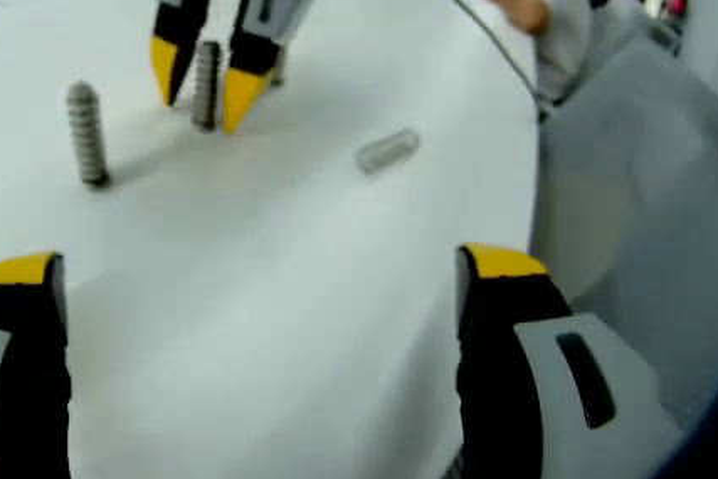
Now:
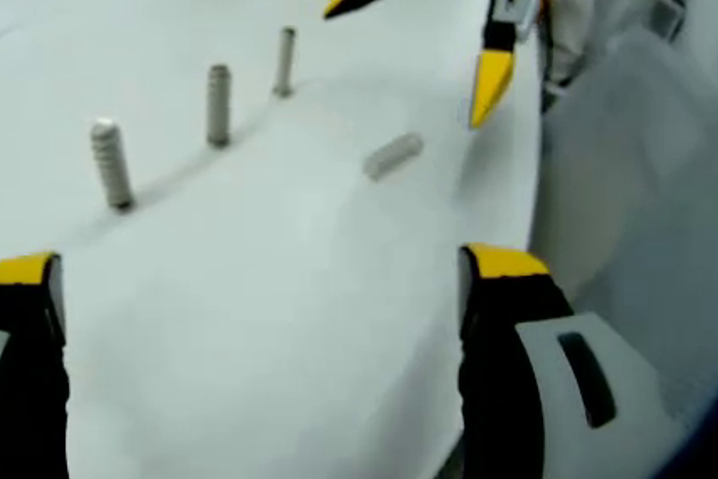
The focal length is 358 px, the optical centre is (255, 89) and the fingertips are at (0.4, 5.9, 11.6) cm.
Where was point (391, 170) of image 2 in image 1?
[386, 166]
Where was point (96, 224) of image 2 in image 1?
[70, 198]
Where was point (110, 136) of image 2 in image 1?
[87, 102]
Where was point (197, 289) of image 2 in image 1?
[174, 275]
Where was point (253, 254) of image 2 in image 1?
[236, 242]
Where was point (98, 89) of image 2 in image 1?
[83, 64]
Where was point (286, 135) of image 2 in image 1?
[277, 123]
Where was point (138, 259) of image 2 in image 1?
[112, 238]
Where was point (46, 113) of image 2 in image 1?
[28, 84]
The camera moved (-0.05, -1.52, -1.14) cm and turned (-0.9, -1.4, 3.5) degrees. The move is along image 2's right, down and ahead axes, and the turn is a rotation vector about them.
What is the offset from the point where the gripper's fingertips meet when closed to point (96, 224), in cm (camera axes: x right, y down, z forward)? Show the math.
In image 1: (70, 198)
Lens distortion: too large to triangulate
Depth ≈ 17.5 cm
Right of the camera ≈ -8.8 cm
Down from the camera ≈ 7.5 cm
From the fingertips = (right, down, depth) - fingertips = (-8.8, 7.5, 17.5) - (0.4, 5.9, 11.6) = (-9.2, 1.6, 5.9) cm
Between the fingers? no
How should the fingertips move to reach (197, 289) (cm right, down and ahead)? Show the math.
In image 1: (174, 275)
Lens distortion: too large to triangulate
Depth ≈ 14.9 cm
Right of the camera ≈ -2.7 cm
Down from the camera ≈ 9.5 cm
From the fingertips = (right, down, depth) - fingertips = (-2.7, 9.5, 14.9) - (0.4, 5.9, 11.6) = (-3.1, 3.6, 3.3) cm
Between the fingers? no
